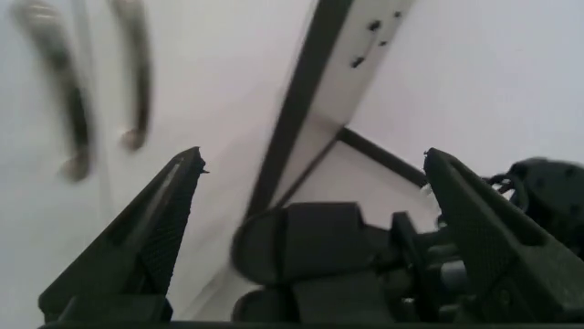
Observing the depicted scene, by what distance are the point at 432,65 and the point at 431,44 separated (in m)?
0.063

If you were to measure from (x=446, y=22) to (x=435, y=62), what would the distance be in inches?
4.47

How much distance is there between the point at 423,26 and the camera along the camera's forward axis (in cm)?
89.1

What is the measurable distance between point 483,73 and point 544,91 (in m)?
0.167

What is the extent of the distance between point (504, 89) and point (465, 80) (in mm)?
107

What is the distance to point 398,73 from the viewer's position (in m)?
0.984

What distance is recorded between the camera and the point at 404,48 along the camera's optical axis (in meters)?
0.940

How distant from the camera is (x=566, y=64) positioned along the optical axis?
0.786m

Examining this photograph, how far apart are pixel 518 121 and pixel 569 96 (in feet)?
0.415

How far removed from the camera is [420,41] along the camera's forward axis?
91.3 cm

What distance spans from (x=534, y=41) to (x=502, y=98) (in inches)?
6.39

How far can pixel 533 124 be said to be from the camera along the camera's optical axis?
884 millimetres

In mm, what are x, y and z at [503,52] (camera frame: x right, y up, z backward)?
(615, 331, -838)

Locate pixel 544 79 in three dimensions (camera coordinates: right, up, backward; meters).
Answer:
(0.721, 0.249, -0.825)

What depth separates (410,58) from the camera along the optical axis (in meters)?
0.947

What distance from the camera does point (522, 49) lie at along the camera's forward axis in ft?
2.681

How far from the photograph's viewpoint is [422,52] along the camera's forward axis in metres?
0.924

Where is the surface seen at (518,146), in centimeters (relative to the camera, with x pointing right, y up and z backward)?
(73.1, 6.9, -93.0)
